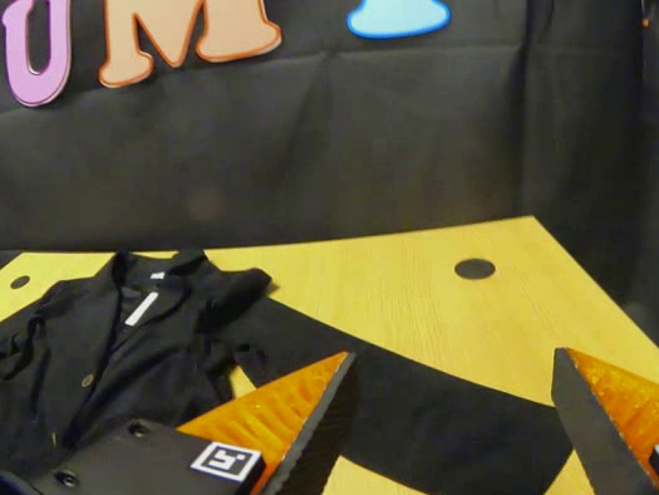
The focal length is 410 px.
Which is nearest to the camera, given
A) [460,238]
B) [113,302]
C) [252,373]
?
[252,373]

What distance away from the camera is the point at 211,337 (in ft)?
1.371

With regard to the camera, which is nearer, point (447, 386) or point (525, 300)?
point (447, 386)

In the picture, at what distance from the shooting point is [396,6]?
1.720 ft

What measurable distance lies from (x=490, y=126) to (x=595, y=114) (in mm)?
204

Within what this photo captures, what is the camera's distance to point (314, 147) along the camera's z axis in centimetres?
63.9

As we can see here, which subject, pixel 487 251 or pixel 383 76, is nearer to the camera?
pixel 487 251

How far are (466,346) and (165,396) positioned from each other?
0.288 meters

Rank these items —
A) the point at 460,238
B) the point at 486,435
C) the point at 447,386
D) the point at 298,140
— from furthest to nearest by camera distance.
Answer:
the point at 298,140 → the point at 460,238 → the point at 447,386 → the point at 486,435

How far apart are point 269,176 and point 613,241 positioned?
0.672m

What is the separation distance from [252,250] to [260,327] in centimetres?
23.7

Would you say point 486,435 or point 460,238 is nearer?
point 486,435

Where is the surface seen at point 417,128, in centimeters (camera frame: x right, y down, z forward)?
(13.1, -20.8, 60.3)

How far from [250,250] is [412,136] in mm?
327

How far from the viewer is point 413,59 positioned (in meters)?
0.556

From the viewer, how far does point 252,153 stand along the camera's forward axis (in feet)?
2.149

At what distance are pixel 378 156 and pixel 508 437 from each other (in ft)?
1.647

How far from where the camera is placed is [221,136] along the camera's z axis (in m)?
0.647

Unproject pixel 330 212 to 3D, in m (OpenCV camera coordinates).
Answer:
(0.002, -0.065, 0.683)

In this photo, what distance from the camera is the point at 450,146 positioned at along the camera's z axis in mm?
608

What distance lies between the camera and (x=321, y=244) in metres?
0.628

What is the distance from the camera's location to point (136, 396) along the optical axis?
0.339 meters

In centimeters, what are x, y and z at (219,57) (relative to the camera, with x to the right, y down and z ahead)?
(-19.7, -33.2, 58.8)
